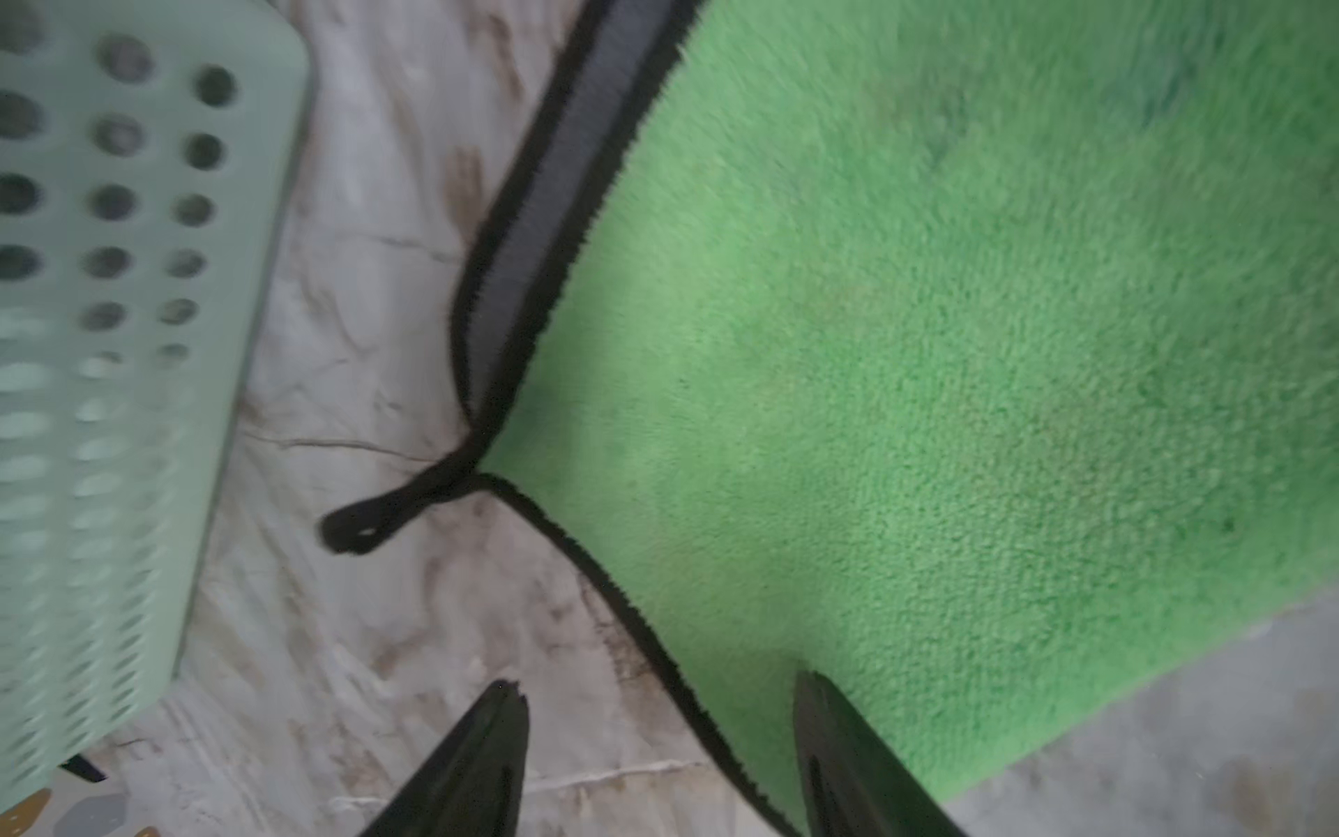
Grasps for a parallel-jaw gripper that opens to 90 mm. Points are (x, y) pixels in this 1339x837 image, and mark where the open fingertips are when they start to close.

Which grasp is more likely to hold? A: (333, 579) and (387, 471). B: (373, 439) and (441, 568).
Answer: B

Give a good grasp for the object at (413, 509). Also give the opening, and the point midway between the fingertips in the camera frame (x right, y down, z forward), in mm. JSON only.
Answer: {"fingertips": [[368, 465], [417, 555]], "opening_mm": 30, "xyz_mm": [-85, 23, 148]}

